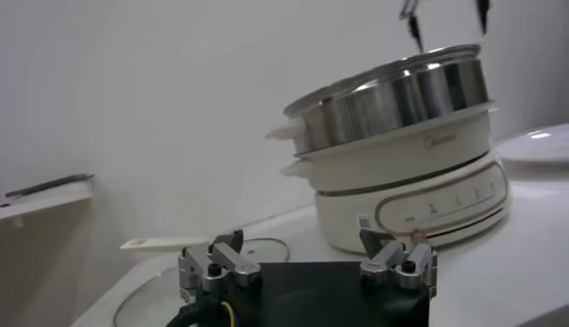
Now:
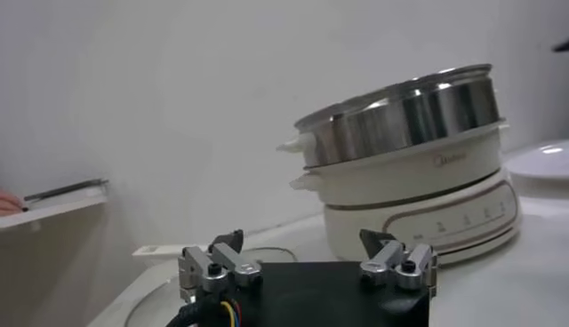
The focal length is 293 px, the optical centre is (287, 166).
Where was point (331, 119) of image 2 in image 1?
[320, 103]
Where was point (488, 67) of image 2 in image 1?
[477, 47]
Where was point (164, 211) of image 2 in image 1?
[152, 204]
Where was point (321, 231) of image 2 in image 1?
[314, 220]
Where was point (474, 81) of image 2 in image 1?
[463, 61]
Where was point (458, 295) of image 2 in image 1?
[450, 276]
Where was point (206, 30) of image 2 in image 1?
[192, 19]
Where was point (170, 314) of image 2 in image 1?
[159, 306]
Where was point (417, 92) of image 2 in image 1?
[406, 73]
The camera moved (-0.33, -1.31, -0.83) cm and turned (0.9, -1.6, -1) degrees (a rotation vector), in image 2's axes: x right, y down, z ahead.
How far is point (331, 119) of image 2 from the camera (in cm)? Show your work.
Match in image 1: (320, 103)
Lens distortion: small
Corrected for the turn = (320, 103) rotated by (-0.9, 1.6, 1) degrees = (329, 108)
Shift in y = 108 - 119 = -11 px
Pixels from centre = 108 - 166 = -58 px
Depth = (focal length * move down - pixels from centre * move ahead) / shift = (293 * (-1.31) - (-58) * (-0.83)) / (-11) = (-383.83 - 48.14) / (-11) = -431.97 / (-11) = 39.3 cm
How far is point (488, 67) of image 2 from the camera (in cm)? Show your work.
Match in image 1: (477, 47)
Lens distortion: small
Corrected for the turn = (477, 47) rotated by (-0.9, 1.6, 1) degrees = (490, 54)
Shift in y = 54 - 67 = -13 px
Pixels from centre = 54 - 166 = -112 px
Depth = (focal length * move down - pixels from centre * move ahead) / shift = (293 * (-1.31) - (-112) * (-0.83)) / (-13) = (-383.83 - 92.96) / (-13) = -476.79 / (-13) = 36.7 cm
